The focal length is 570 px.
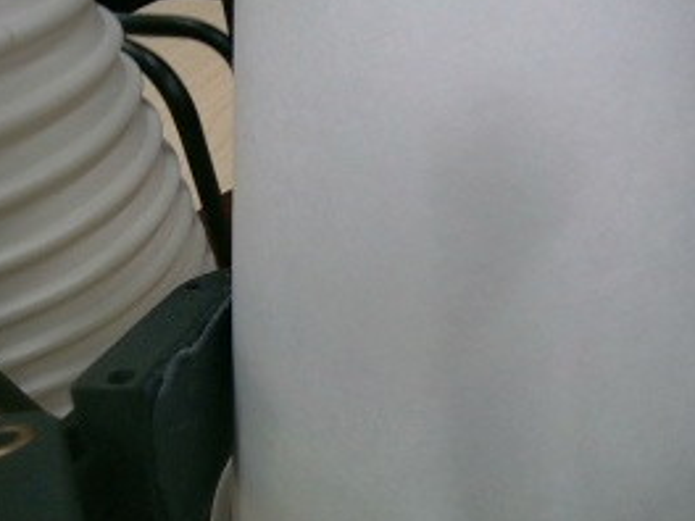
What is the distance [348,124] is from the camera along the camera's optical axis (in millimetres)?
59

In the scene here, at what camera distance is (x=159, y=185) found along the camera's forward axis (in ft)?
0.499

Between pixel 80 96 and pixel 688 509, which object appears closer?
pixel 688 509

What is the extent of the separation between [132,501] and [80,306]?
81mm

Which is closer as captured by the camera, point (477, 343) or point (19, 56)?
point (477, 343)

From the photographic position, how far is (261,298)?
0.069m

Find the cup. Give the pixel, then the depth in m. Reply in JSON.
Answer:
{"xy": [483, 261], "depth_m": 0.056}

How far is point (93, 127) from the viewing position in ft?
0.419

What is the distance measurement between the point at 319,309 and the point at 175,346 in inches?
0.84

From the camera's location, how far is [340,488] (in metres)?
0.063

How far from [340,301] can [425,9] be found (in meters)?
0.031

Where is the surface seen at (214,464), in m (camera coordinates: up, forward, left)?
(-0.027, 0.078, 0.017)

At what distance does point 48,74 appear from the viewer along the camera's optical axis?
116 millimetres

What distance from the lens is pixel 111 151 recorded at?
13.5 centimetres

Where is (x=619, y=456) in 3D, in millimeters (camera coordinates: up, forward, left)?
(-20, 56, -28)

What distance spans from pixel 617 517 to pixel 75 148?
4.64 inches

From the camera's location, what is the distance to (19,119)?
11.2 centimetres
